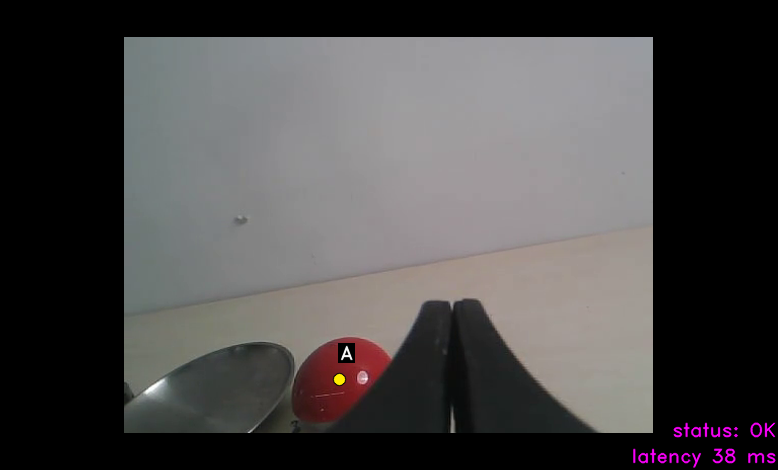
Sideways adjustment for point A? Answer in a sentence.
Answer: With respect to the gripper tips, the lateral displacement of point A is 8.6 centimetres to the left.
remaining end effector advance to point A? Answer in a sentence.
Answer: The approach-axis offset between the TCP and point A is 23.2 centimetres.
